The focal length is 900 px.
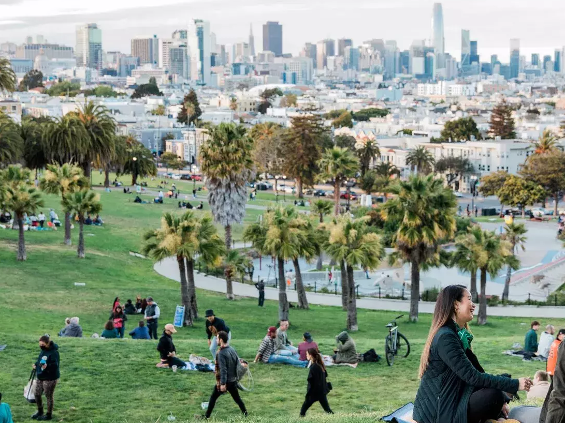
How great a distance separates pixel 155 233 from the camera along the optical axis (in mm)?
28996

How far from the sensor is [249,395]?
52.5 ft

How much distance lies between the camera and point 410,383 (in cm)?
1744

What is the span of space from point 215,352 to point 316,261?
3523 cm

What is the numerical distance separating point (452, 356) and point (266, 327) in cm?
2157

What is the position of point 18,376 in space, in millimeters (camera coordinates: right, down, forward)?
(-4878, 3056, 16823)

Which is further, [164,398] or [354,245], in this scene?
[354,245]

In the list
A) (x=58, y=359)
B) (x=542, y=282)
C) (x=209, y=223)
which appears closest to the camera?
(x=58, y=359)

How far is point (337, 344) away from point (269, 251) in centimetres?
1123

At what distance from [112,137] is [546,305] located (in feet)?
108

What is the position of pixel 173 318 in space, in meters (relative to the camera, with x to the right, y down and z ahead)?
(-3.65, 3.57, 30.30)

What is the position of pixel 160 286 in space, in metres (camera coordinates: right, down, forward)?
(-5.13, 3.16, 38.29)

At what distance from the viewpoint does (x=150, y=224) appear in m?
54.9

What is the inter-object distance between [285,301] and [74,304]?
7.11 meters

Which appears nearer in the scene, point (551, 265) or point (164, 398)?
point (164, 398)

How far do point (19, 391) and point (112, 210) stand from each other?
4445 centimetres

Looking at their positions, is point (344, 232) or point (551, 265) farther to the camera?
point (551, 265)

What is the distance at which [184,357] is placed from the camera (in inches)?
754

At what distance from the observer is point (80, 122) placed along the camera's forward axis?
2289 inches

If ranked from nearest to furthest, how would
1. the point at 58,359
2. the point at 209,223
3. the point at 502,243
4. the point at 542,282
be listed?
the point at 58,359, the point at 209,223, the point at 502,243, the point at 542,282

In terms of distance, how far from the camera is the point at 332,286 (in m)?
44.2

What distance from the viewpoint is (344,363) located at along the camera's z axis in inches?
746

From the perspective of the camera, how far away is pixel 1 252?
3955 centimetres
